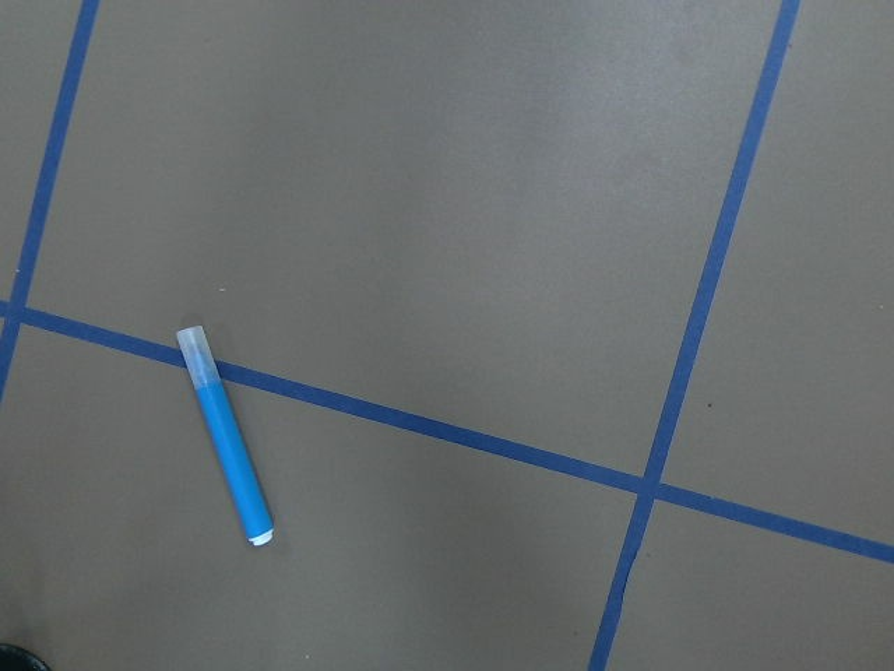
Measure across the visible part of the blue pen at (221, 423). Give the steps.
Physical size: about 13.2 cm
Edge pixels: (189, 329), (263, 542)
Size in pixels = sqrt((263 - 189)^2 + (542 - 329)^2) = 225 px
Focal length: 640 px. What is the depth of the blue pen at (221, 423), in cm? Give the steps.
Distance from the camera = focal length * physical size / size in pixels = 640 * 13.2 / 225 = 37.5 cm
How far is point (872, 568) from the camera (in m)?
0.381
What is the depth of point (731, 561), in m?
0.383
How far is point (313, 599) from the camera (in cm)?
38.8
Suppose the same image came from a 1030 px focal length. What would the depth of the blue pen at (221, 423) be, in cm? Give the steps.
Distance from the camera = focal length * physical size / size in pixels = 1030 * 13.2 / 225 = 60.4 cm
